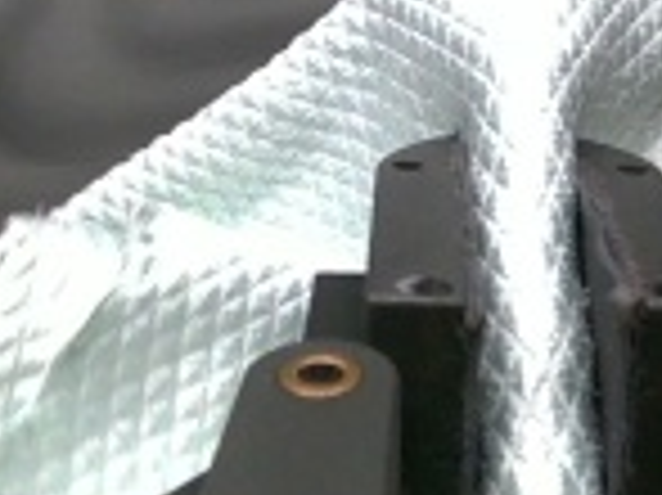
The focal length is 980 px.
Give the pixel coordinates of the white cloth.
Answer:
(362, 218)

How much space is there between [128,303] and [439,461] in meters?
0.04

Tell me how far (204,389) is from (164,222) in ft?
0.06

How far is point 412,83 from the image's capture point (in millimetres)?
96

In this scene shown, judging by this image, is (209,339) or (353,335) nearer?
(353,335)

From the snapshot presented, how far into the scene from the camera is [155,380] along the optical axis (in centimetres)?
10.0

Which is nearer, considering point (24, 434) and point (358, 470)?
point (358, 470)

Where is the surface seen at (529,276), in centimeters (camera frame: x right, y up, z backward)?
(1.7, -0.2, -8.4)

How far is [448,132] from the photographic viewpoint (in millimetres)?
96

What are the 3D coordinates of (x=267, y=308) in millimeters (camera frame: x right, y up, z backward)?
(-6, -6, -100)

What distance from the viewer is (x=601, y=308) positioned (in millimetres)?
78

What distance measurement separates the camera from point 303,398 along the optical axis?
0.213ft

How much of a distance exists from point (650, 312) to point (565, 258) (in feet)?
0.05

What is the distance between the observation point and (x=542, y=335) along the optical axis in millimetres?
82

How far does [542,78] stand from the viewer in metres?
0.09

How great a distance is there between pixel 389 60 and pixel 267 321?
29 mm

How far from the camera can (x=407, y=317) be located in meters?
0.07

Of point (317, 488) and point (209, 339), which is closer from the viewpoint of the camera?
point (317, 488)
